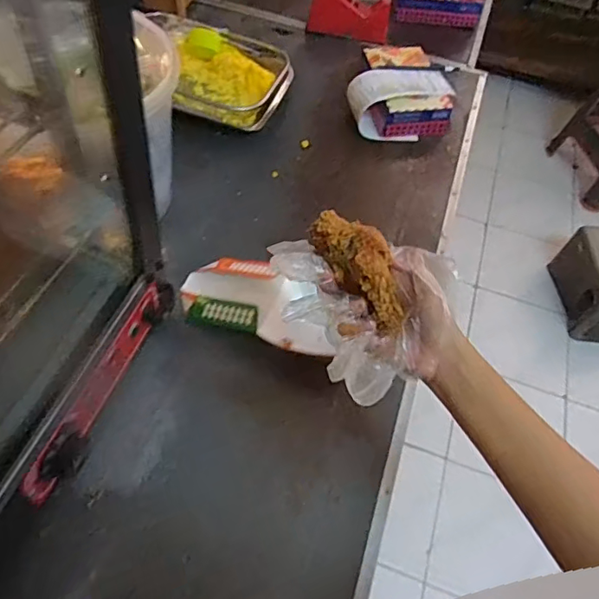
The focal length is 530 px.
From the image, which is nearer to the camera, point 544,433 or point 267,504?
point 544,433

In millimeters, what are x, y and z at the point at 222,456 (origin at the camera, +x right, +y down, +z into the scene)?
(-85, 171, 588)

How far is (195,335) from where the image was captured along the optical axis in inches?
24.46

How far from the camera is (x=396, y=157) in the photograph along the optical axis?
872mm

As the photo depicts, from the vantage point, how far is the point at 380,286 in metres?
0.41

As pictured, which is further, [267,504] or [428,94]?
[428,94]

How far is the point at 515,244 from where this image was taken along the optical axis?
1.76m

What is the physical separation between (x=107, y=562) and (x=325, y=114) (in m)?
0.74

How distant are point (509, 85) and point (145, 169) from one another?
221.7 cm

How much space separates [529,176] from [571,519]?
1767 millimetres

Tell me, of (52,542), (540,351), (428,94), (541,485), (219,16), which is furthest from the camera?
(540,351)

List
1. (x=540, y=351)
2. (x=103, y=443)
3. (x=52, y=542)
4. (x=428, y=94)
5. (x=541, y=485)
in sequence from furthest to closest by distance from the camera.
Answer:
1. (x=540, y=351)
2. (x=428, y=94)
3. (x=103, y=443)
4. (x=52, y=542)
5. (x=541, y=485)

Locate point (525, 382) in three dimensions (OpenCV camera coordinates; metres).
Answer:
(0.652, 0.236, 1.565)

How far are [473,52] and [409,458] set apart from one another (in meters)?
0.91

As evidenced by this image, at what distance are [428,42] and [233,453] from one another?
101.5 cm

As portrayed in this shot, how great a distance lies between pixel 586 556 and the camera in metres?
0.38

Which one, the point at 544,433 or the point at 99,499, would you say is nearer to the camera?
the point at 544,433

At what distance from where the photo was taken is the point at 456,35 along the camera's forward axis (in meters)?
1.13

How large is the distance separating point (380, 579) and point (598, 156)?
1673mm

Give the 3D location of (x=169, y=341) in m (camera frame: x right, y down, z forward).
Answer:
(-0.153, 0.048, 0.617)

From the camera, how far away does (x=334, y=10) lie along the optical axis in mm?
1023

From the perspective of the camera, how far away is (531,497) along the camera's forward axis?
15.80 inches

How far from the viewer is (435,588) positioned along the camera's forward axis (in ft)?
4.00
